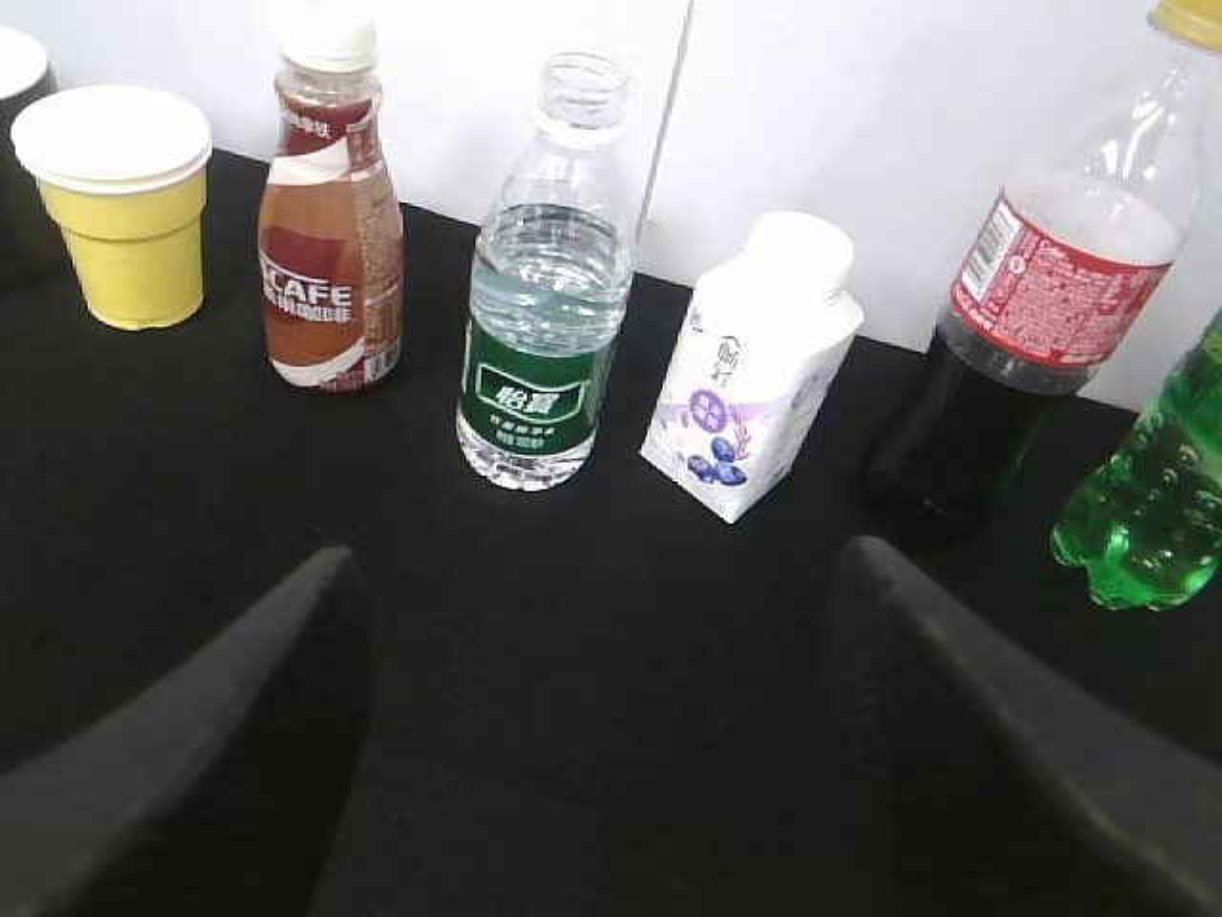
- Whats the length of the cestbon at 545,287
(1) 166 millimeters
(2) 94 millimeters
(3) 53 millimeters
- (1)
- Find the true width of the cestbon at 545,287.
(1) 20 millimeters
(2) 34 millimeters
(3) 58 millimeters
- (3)
